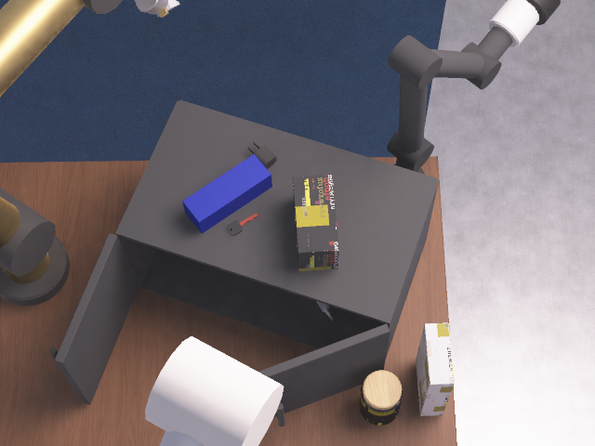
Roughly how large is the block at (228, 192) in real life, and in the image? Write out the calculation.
True size ~ 14.2 cm
Edges: (190, 218), (265, 168)
Size in the image = sqrt((265 - 190)**2 + (218 - 168)**2) = 90 px
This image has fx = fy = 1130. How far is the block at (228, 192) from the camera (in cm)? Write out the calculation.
Depth = focal length * true size / size in the image = 1130 * 14.2 / 90 = 178.3 cm
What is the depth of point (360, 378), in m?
1.864
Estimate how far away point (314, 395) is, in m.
1.850
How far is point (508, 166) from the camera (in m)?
3.110
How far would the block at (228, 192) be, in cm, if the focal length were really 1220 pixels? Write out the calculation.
Depth = focal length * true size / size in the image = 1220 * 14.2 / 90 = 192.5 cm
